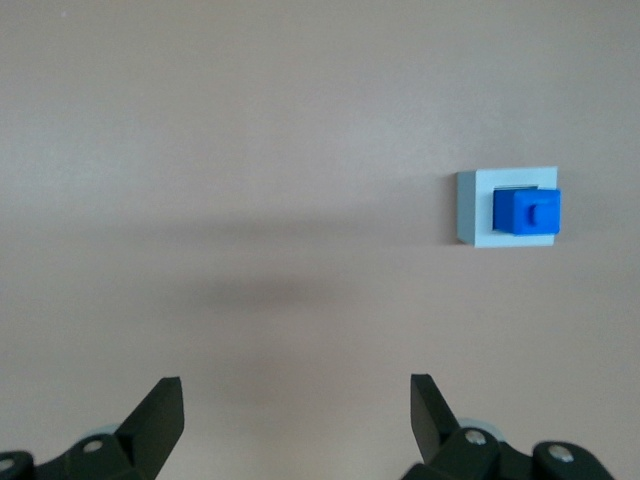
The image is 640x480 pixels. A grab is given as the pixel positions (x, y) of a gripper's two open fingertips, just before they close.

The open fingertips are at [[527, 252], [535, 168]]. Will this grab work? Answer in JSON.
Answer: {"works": true}

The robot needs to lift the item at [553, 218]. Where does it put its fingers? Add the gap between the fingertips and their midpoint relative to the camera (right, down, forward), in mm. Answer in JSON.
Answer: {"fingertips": [[521, 254], [566, 182]], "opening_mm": 88, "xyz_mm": [234, -23, 410]}

